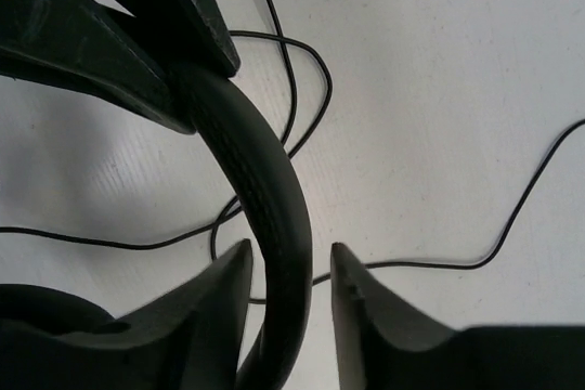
Operator: need to line the fingers up with the dark earcup at [56, 312], which way, left or right?
Robot: left
Operator: Report the depth value at the dark earcup at [56, 312]. Report lengths in inches. Digits only.
Robot: 6.6
